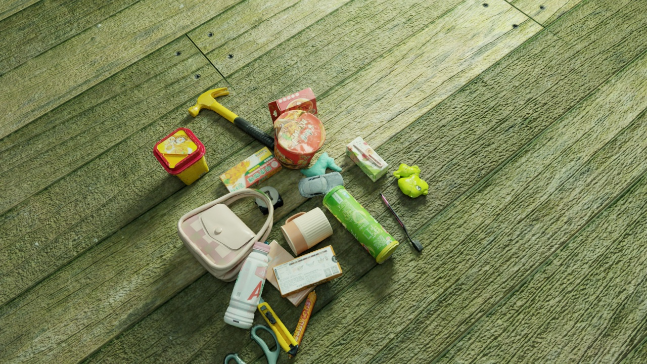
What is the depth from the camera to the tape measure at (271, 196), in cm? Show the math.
Edges: (261, 187), (274, 209)
Physical size across the view ≈ 6.7 cm
Size in the image = √((274 - 261)² + (209 - 187)²) = 26 px
Focal length ≈ 460 px
Depth = focal length · physical size / size in the image = 460 · 6.7 / 26 = 118.5 cm
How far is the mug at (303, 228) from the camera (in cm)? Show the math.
Edges: (286, 240), (326, 217)
Physical size across the view ≈ 11.7 cm
Size in the image = √((326 - 286)² + (240 - 217)²) = 46 px
Depth = focal length · physical size / size in the image = 460 · 11.7 / 46 = 117.0 cm
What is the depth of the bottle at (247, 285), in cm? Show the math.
Edges: (261, 242), (236, 326)
Physical size across the view ≈ 20.8 cm
Size in the image = √((261 - 236)² + (326 - 242)²) = 88 px
Depth = focal length · physical size / size in the image = 460 · 20.8 / 88 = 108.7 cm
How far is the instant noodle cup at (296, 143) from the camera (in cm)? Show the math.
Edges: (299, 110), (299, 169)
Physical size across the view ≈ 15.9 cm
Size in the image = 169 - 110 = 59 px
Depth = focal length · physical size / size in the image = 460 · 15.9 / 59 = 124.0 cm
